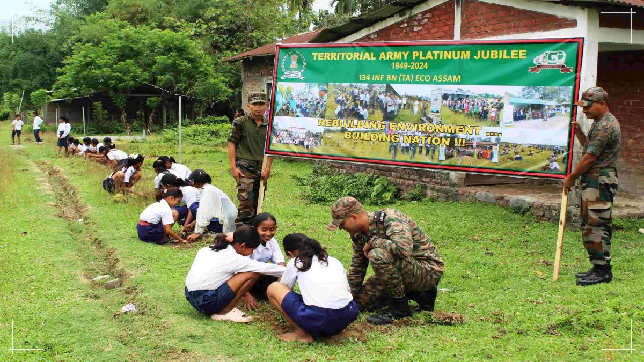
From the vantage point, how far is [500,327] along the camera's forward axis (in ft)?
14.6

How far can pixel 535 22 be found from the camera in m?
8.38

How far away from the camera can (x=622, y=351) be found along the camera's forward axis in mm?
3814

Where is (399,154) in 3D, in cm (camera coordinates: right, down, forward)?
(89, -31, 643)

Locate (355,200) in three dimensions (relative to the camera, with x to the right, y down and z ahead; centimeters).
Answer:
(28, 16, 458)

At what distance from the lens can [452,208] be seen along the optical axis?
923cm

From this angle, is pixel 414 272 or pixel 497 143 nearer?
pixel 414 272

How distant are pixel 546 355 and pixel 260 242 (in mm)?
2464

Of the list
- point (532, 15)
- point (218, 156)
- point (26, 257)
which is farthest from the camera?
point (218, 156)

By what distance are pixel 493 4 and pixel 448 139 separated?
12.9 feet

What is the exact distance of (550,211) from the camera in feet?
26.9

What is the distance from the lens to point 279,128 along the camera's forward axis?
6.88 meters

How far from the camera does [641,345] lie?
12.7ft

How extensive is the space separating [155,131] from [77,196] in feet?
65.4

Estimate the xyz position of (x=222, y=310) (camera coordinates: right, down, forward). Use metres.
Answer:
(-0.87, 1.14, 4.89)

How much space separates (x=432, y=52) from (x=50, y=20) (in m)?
49.6

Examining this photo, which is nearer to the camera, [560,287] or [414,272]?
[414,272]

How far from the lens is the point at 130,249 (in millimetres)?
7172

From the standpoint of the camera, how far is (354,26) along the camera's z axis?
11125 millimetres

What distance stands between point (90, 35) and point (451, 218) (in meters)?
33.4

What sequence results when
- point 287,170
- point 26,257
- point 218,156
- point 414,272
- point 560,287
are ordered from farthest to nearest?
point 218,156
point 287,170
point 26,257
point 560,287
point 414,272

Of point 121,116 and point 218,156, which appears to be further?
point 121,116

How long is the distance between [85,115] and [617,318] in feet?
104
